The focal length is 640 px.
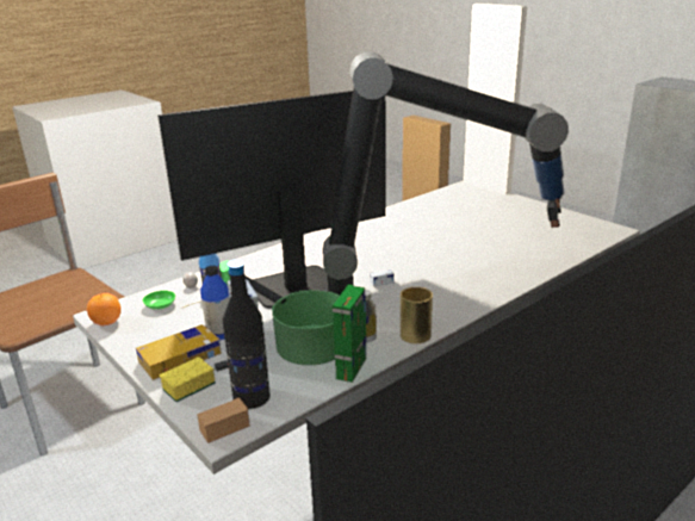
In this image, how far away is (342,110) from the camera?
1.583 m

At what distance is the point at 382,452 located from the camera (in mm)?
865

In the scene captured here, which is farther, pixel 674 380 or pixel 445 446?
pixel 674 380

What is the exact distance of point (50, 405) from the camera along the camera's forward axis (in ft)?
8.204

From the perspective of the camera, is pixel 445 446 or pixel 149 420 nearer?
pixel 445 446

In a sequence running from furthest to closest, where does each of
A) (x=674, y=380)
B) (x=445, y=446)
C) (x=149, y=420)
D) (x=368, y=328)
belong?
(x=149, y=420) > (x=674, y=380) > (x=368, y=328) > (x=445, y=446)

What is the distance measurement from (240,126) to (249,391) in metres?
0.614

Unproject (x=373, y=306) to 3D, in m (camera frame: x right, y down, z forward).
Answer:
(0.059, 0.104, 1.437)

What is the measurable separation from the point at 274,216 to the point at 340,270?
230 millimetres

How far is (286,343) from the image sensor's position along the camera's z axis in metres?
1.382

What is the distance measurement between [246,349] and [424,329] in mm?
436

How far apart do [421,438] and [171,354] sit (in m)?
0.666

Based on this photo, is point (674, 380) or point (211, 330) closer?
point (211, 330)

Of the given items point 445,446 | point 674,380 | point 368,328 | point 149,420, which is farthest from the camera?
point 149,420

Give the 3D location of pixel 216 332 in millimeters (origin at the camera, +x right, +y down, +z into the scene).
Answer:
(-302, 165, 1479)

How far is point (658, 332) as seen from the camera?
4.643 feet

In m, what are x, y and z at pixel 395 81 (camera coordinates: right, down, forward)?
(0.100, -0.375, 1.347)

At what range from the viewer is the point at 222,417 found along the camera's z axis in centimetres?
117.4

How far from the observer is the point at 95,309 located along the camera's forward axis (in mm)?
1522

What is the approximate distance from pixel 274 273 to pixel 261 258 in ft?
0.443

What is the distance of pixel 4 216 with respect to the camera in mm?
2300

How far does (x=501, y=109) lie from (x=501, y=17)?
904 mm

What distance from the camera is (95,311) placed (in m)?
1.522
